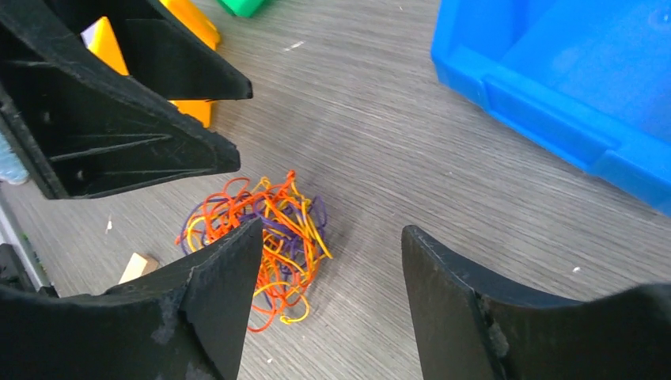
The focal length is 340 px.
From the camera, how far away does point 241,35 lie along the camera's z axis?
40.0 centimetres

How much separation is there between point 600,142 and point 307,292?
0.203 metres

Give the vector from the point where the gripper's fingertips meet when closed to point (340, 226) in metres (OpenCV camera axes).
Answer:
(0.005, 0.011, 0.115)

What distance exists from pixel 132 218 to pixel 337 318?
0.901 feet

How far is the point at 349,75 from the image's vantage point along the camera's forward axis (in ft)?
1.014

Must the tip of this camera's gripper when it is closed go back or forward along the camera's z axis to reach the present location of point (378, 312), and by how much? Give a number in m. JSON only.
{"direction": "forward", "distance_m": 0.082}

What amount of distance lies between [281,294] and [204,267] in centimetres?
17.2

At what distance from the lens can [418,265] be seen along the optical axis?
11.8 centimetres

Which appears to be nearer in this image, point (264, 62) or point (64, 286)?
point (264, 62)

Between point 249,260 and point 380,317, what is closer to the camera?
point 249,260

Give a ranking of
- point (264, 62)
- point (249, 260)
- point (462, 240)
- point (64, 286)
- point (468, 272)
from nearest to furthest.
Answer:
1. point (468, 272)
2. point (249, 260)
3. point (462, 240)
4. point (264, 62)
5. point (64, 286)

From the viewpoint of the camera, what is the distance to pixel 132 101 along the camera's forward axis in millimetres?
142

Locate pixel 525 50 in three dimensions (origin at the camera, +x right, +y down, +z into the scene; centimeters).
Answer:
(13.3, -10.0, 24.1)

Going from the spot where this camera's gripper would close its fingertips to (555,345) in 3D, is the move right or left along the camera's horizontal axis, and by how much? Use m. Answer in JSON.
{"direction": "right", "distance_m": 0.036}

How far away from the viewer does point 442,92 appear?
26.3 centimetres

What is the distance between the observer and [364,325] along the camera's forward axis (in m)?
0.232

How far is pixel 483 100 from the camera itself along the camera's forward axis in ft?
0.682

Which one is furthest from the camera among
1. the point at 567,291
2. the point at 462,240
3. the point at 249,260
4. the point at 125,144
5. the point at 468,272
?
the point at 462,240

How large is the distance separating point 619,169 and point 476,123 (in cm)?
9.8

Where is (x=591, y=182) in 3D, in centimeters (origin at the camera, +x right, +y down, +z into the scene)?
(15.1, -0.5, 20.1)

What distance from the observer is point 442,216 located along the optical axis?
0.765 ft

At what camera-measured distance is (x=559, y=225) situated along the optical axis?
0.202 meters

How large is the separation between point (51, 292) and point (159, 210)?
0.612ft

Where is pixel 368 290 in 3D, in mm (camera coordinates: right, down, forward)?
(22, 70, 239)

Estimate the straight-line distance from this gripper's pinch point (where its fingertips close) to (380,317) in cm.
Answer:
11.0

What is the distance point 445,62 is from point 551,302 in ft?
0.580

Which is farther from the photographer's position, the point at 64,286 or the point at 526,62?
the point at 64,286
